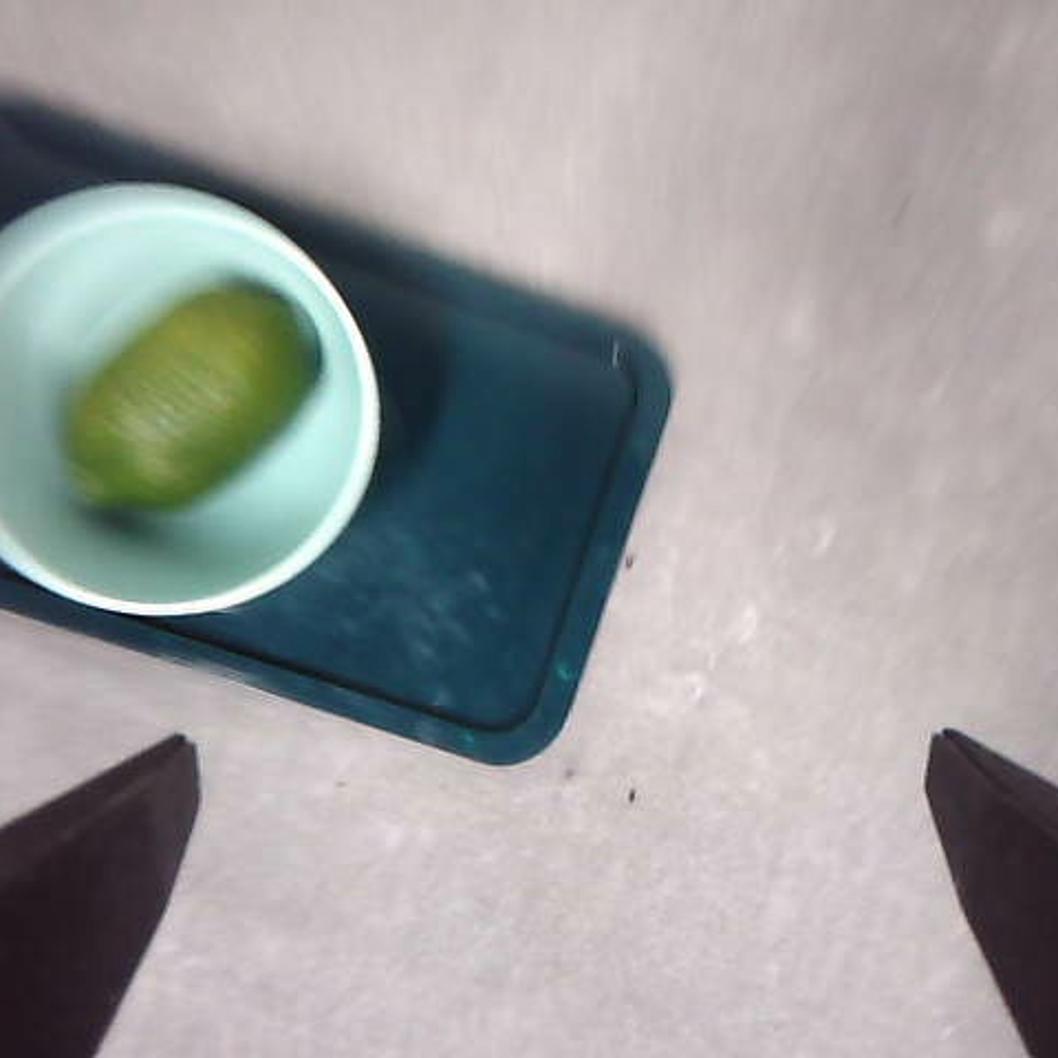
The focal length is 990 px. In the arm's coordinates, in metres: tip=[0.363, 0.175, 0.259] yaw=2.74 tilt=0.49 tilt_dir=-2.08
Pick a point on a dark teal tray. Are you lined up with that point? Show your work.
Dark teal tray: pixel (439, 629)
Spot straight below the gripper: (523, 685)
Error right in the picture: about -0.030 m
Error up in the picture: about 0.019 m
Picture right, in the arm's axes = (cos(yaw), sin(yaw)) = (cos(2.74), sin(2.74)) = (-0.920, 0.391)
Picture up, in the arm's axes = (-sin(yaw), cos(yaw)) = (-0.391, -0.920)
Move = error right * picture right + error up * picture up = -0.030 * (-0.920, 0.391) + 0.019 * (-0.391, -0.920) = (0.020, -0.029) m
Target = tip + move = (0.363, 0.175) + (0.020, -0.029) = (0.383, 0.146) m
Distance to move = sqrt(0.020^2 + (-0.029)^2) = 0.035 m
Lined up (within 0.02 m)? 0.035 >= 0.02, so no
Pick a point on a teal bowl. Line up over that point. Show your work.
Teal bowl: pixel (82, 270)
Spot straight below the gripper: (523, 685)
Error right in the picture: about -0.132 m
Error up in the picture: about 0.122 m
Picture right, in the arm's axes = (cos(yaw), sin(yaw)) = (cos(2.74), sin(2.74)) = (-0.920, 0.391)
Picture up, in the arm's axes = (-sin(yaw), cos(yaw)) = (-0.391, -0.920)
Move = error right * picture right + error up * picture up = -0.132 * (-0.920, 0.391) + 0.122 * (-0.391, -0.920) = (0.074, -0.164) m
Target = tip + move = (0.363, 0.175) + (0.074, -0.164) = (0.437, 0.011) m
Distance to move = sqrt(0.074^2 + (-0.164)^2) = 0.180 m
Lined up already (within 0.02 m)? 0.180 >= 0.02, so no
